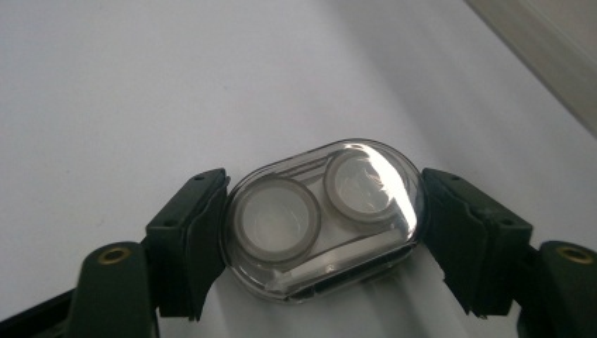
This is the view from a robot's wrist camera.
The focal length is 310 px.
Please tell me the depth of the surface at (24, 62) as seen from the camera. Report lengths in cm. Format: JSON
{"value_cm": 13.6}

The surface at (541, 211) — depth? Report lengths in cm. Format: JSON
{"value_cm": 10.7}

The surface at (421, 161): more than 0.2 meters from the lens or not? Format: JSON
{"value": false}

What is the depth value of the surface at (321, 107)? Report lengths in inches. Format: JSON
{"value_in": 5.0}

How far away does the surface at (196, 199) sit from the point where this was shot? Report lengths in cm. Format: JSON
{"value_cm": 7.0}

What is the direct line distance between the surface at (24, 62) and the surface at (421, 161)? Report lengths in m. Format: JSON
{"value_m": 0.176}

